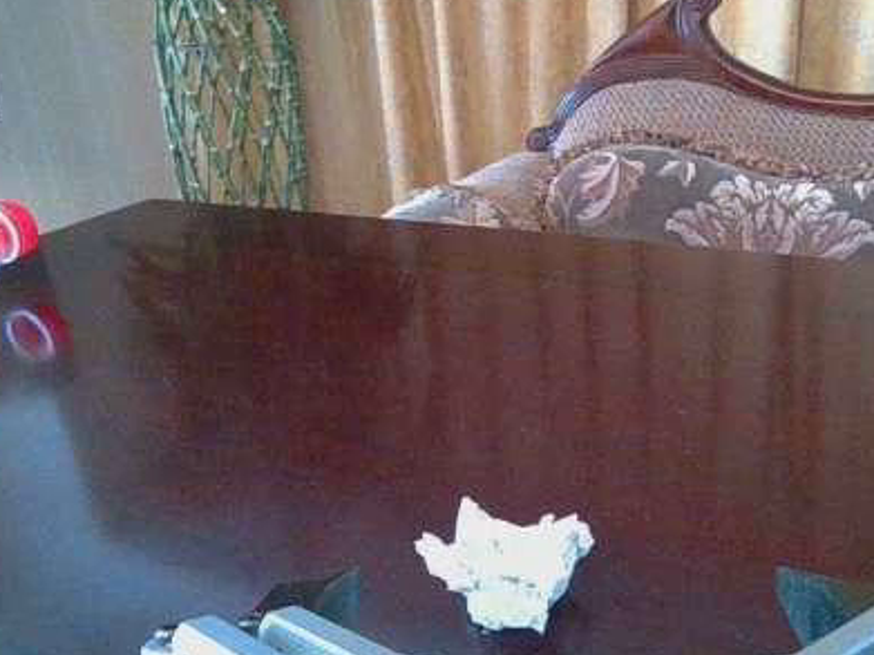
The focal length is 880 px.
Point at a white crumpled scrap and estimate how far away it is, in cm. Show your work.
Pixel: (506, 562)
Opposite edges: (490, 628), (507, 522)
Span in pixels = √((507 - 490)² + (628 - 522)²) = 107 px
Real span ≈ 2.7 cm
Distance from the camera = focal length · real span / span in pixels = 880 · 2.7 / 107 = 22.2 cm
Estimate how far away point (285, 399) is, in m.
0.355
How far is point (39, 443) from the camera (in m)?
0.336
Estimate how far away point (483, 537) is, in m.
0.231
